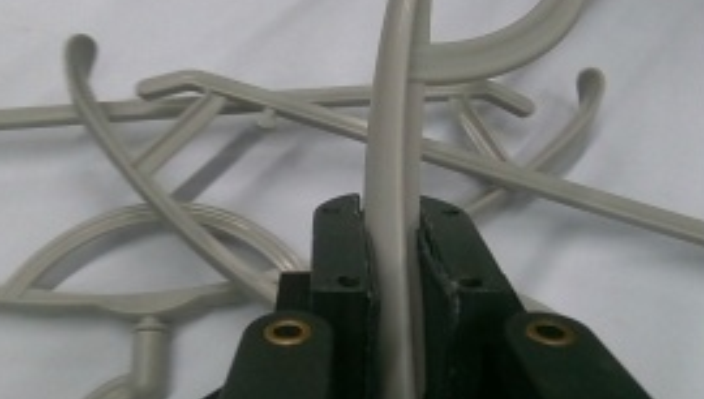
**Would you say point (243,100) lies more than 12 centimetres from where the camera is?**
yes

**how far away is point (27,316) from the camera in this shot
No need to be exact.**
22 centimetres

**Find which of point (491,209) and point (468,61) lies farther from the camera.**
point (491,209)

**What's the range from the camera to point (614,194)? No need to be exact.**
25 centimetres

**How much farther into the scene does point (327,95) lie than point (29,363)? No need to be exact.**
6 centimetres

**dist point (243,100) to point (27,316)? No need to be exact.**
13 centimetres

